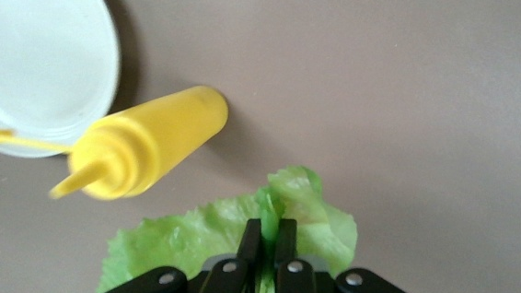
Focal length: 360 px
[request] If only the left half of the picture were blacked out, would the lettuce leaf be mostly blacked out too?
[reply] yes
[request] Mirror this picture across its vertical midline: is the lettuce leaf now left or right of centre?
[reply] right
